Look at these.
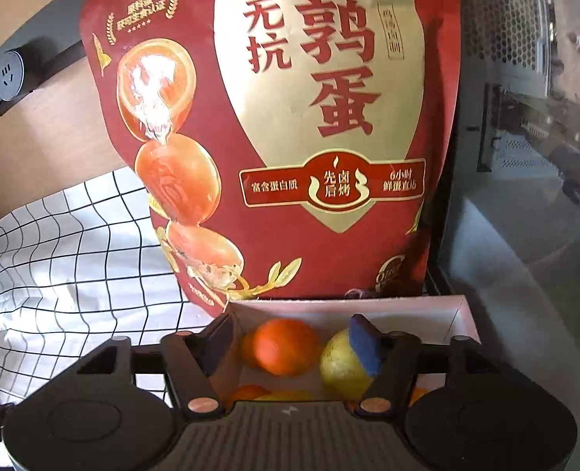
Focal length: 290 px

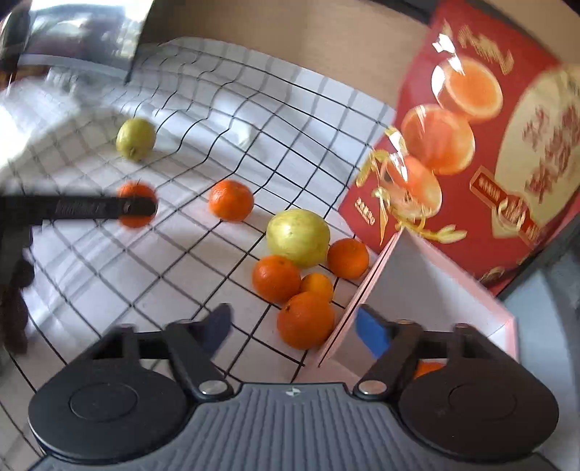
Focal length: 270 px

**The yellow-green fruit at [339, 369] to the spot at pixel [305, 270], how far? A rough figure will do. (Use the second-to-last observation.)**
Roughly 8 cm

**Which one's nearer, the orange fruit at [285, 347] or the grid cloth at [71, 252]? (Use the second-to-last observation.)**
The orange fruit

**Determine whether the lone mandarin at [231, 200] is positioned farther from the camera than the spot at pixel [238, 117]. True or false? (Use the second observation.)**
False

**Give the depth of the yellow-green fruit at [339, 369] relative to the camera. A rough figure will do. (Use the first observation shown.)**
Roughly 18 cm

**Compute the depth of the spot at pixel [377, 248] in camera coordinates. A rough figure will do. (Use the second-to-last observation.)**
Roughly 20 cm

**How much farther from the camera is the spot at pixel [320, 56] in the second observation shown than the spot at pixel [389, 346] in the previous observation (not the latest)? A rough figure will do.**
23 cm

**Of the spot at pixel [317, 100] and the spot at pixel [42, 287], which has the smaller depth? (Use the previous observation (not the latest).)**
The spot at pixel [317, 100]

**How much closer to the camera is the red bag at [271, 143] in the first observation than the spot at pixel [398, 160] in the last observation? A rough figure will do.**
12 cm

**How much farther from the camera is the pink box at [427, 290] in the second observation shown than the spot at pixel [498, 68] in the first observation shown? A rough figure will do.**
13 cm

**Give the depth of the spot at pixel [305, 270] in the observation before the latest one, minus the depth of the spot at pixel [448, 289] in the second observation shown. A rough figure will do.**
-7 cm

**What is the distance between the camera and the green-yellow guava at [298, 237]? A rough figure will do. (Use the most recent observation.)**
Roughly 24 cm

